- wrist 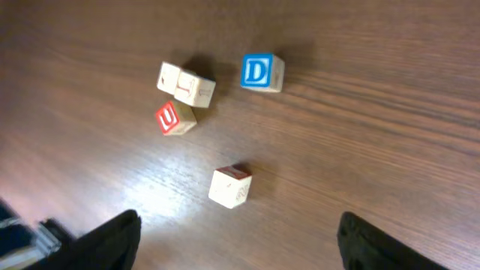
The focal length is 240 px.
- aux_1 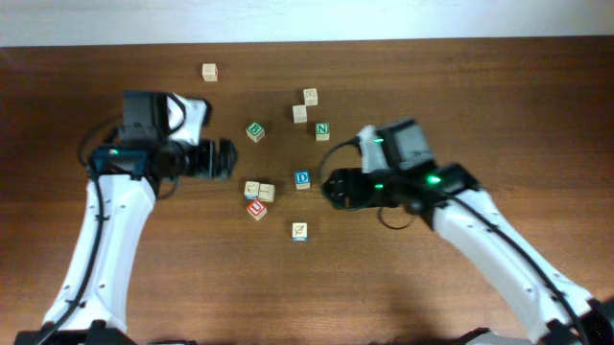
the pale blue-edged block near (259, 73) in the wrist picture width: 4.0 centimetres
